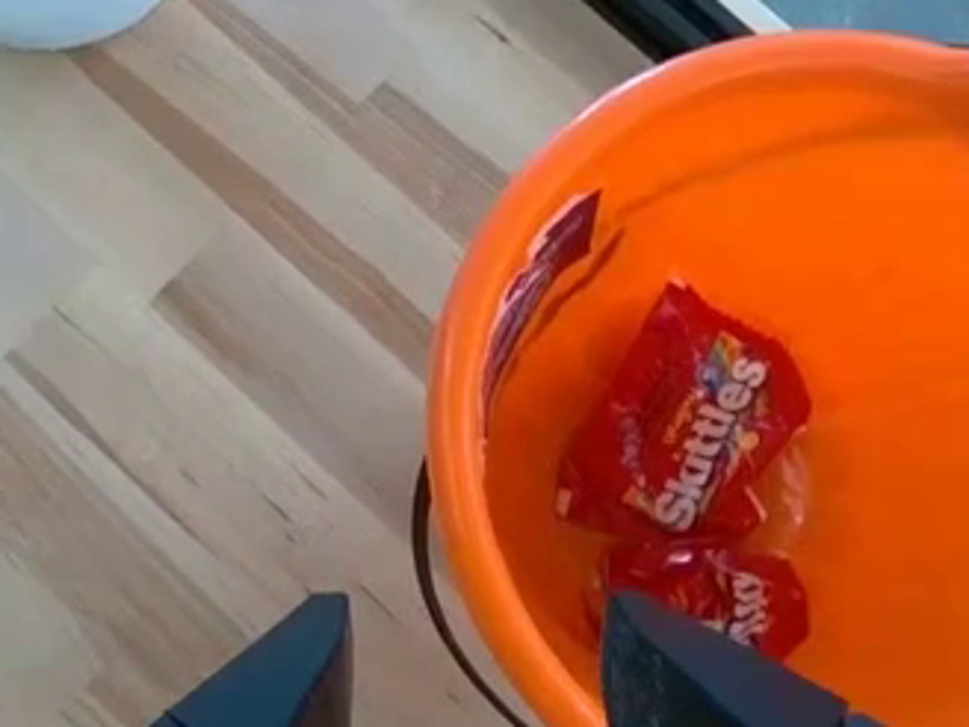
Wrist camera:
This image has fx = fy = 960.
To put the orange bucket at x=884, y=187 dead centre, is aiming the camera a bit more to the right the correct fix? Yes
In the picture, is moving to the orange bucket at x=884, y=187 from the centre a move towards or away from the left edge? Away from
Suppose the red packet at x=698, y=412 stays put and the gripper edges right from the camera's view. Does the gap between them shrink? Yes
